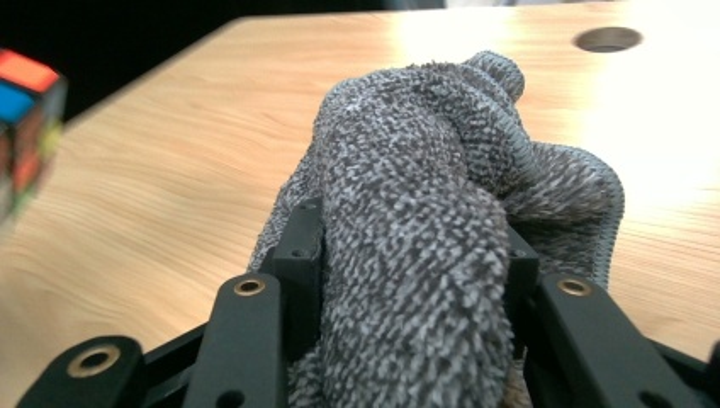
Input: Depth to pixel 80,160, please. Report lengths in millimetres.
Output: 391 mm
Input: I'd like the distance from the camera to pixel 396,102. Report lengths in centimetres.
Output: 9.5 cm
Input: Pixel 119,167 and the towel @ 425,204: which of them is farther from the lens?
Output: pixel 119,167
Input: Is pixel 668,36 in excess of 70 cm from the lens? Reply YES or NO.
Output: NO
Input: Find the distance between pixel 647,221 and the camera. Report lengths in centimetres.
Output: 18.5 cm
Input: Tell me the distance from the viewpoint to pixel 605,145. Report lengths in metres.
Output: 0.228 m
